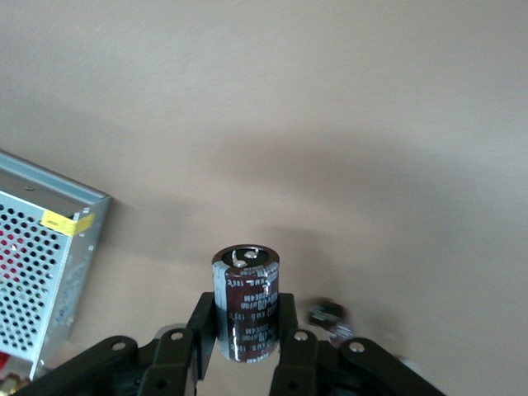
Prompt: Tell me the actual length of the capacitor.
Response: Around 0.05 m.

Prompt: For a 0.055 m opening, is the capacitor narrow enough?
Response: Yes.

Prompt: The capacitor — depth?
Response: Around 0.14 m.

